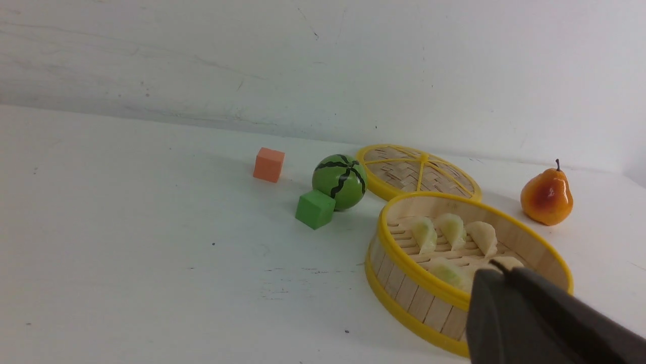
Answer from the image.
hey which is further back, the point at [412, 143] or the point at [21, 16] -> the point at [412, 143]
Which sits further from the lens, the point at [425, 340] or the point at [627, 138]? -> the point at [627, 138]
So how far away from us is the point at [53, 297] in this picture? No need to be exact. -> 38cm
